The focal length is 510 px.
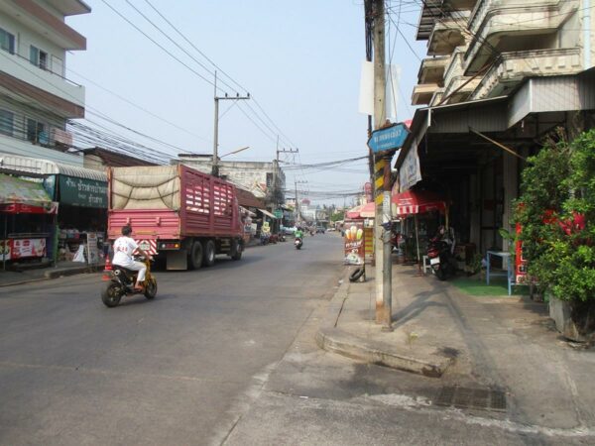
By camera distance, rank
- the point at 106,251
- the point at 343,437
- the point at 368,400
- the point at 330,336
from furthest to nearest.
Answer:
the point at 106,251
the point at 330,336
the point at 368,400
the point at 343,437

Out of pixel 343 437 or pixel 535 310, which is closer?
pixel 343 437

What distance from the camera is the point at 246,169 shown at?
2793 inches

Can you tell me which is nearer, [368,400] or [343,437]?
[343,437]

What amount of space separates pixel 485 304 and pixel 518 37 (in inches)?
321

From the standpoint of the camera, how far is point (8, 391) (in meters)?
4.82

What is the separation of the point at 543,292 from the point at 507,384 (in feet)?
7.75

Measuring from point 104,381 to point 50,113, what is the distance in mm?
25238

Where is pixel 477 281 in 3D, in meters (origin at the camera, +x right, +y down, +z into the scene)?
(4.42, 1.45, 12.44)

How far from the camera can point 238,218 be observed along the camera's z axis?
74.3ft

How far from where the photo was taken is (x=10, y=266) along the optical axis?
1520cm

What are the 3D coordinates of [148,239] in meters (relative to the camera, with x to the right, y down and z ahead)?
(-4.66, 0.51, 15.83)

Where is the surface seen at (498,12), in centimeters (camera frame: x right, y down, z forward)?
(524, -549, 1321)

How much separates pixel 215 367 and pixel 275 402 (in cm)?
132

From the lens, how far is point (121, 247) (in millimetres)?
10008

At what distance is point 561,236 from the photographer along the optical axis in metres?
6.22

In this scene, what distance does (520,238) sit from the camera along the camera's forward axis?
6.94 meters

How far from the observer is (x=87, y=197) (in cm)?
1920

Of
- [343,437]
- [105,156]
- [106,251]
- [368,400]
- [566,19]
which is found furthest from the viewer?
[105,156]

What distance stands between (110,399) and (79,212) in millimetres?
18109

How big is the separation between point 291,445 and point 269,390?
135 centimetres

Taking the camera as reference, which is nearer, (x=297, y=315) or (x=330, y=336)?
(x=330, y=336)

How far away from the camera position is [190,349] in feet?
21.8
